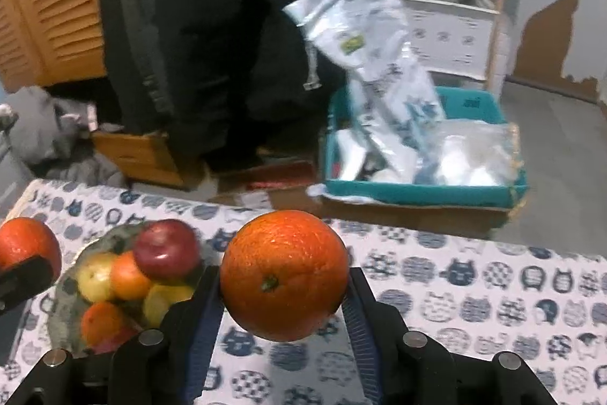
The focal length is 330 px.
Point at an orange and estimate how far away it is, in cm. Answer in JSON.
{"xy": [283, 276], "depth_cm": 10.1}
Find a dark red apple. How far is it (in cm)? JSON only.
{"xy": [167, 252], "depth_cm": 31.4}
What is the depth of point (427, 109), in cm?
56.4
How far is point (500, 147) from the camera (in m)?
0.44
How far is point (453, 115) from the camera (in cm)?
63.2
